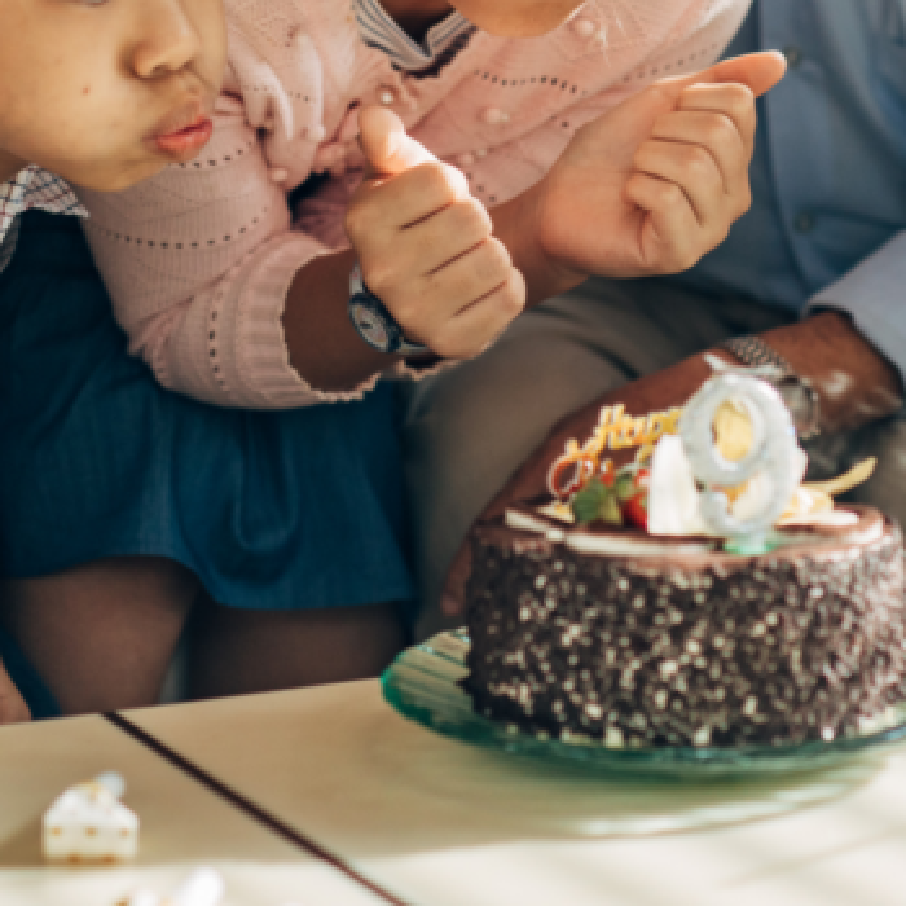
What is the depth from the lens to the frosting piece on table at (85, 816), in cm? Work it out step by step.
Edge pixels: (42, 820), (139, 820)
Real size across the line of sight: about 3.7 cm
Apparent size = 139 - 42 = 97 px
Focal length: about 2450 px
Distance from the camera = focal length * real size / apparent size = 2450 * 3.7 / 97 = 93.5 cm
